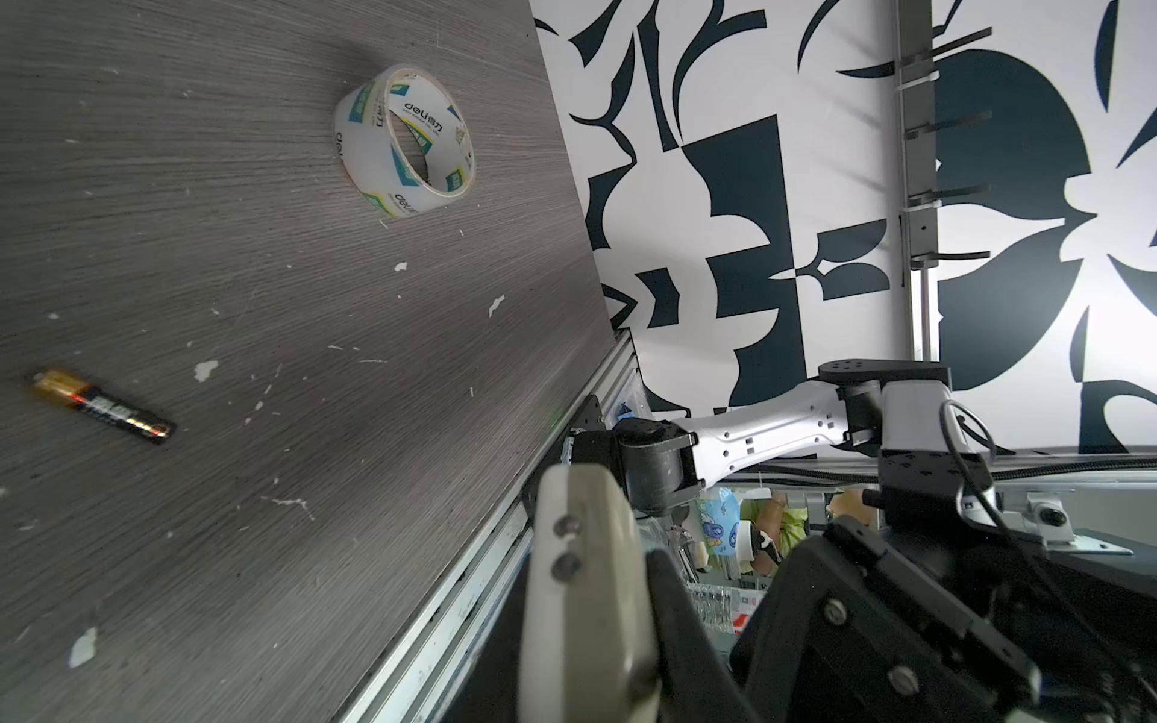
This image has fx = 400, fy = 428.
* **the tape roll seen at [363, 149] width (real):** 10 cm
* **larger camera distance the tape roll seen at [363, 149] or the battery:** the tape roll
